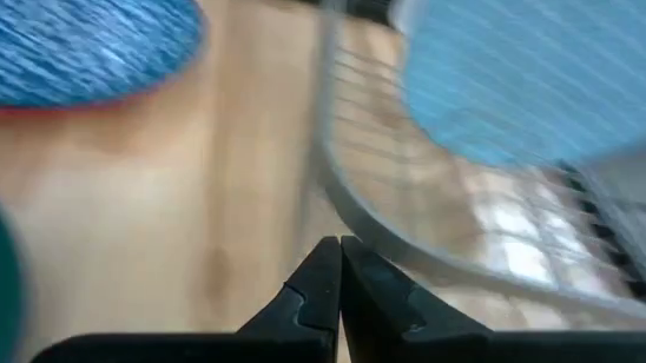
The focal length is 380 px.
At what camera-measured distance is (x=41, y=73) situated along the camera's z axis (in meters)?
0.245

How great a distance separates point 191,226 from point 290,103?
155mm

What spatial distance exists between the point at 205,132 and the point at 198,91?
47 millimetres

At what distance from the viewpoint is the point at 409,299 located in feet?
0.225

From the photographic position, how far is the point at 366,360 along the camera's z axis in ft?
0.248

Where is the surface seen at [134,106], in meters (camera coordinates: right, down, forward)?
(-0.138, -0.055, 0.279)

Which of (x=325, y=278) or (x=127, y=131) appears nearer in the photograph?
(x=325, y=278)

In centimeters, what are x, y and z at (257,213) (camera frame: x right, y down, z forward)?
(-4.3, 2.2, 25.4)

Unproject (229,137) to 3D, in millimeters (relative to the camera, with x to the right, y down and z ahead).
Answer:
(-71, -33, 290)

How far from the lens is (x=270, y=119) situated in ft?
1.045

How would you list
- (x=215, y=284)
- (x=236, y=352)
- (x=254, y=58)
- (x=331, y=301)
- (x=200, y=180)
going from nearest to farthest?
(x=236, y=352) → (x=331, y=301) → (x=215, y=284) → (x=200, y=180) → (x=254, y=58)

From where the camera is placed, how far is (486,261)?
295 mm

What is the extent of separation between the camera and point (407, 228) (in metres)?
0.291

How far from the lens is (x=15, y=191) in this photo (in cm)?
20.8

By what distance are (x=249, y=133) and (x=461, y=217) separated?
185 millimetres

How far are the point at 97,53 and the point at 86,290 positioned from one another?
17.2 cm

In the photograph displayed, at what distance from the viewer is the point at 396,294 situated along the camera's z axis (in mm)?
71

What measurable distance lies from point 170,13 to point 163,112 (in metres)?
0.089

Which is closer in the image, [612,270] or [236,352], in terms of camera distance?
[236,352]

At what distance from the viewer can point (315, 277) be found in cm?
7.8

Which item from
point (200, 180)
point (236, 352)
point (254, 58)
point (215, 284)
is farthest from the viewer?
point (254, 58)

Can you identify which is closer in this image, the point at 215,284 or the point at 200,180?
the point at 215,284

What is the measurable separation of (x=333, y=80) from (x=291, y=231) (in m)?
0.191
